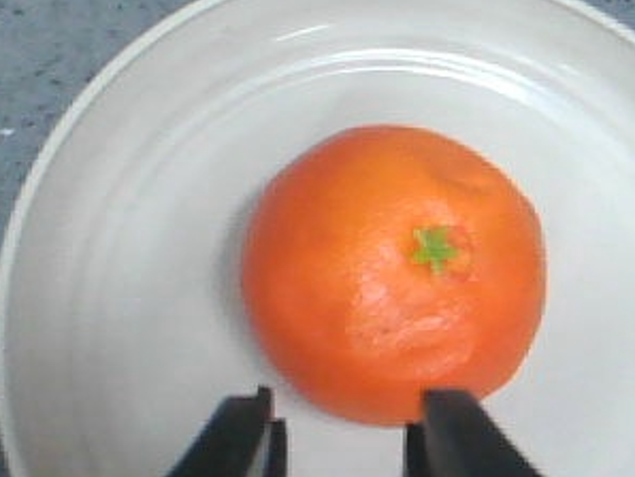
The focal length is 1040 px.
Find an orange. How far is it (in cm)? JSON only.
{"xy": [395, 248], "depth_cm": 21.7}
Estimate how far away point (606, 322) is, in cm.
28.2
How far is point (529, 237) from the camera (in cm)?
22.9
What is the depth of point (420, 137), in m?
0.23
